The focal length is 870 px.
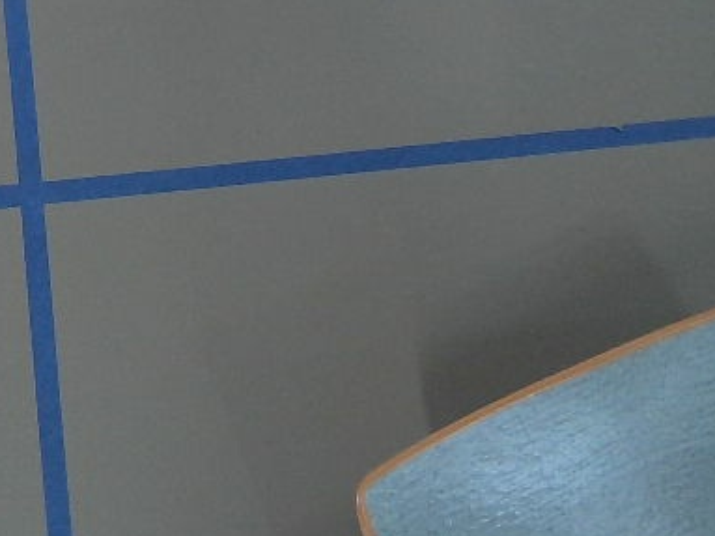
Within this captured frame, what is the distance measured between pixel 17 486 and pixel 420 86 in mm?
249

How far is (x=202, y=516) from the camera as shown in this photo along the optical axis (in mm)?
376

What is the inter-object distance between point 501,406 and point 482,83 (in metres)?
0.15

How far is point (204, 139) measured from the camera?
0.38 metres

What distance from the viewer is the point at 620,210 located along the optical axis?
1.349ft

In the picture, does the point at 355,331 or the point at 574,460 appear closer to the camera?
the point at 574,460

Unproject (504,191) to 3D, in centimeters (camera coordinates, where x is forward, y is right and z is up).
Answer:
(40.2, 6.7, 3.5)

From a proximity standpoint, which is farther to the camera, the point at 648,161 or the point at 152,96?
the point at 648,161

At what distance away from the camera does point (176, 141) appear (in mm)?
377

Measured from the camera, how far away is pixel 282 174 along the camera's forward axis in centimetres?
38.5

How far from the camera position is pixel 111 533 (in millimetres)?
370

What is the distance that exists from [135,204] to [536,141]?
18.5 centimetres

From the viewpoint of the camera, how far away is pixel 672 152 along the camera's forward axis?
41.6 centimetres

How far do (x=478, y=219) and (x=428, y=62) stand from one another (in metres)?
0.07

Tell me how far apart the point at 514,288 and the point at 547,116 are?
81 millimetres

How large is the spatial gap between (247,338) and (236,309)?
14 mm

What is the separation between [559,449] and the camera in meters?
0.34

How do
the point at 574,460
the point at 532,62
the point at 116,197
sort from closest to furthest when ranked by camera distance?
the point at 574,460 → the point at 116,197 → the point at 532,62

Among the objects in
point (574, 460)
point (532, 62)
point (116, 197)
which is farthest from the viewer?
point (532, 62)

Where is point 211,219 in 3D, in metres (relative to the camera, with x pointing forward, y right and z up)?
(0.379, -0.064, 0.021)

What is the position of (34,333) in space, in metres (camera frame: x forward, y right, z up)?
(0.365, -0.139, -0.028)

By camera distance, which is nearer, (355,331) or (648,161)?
(355,331)

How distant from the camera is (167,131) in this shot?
37.6 cm
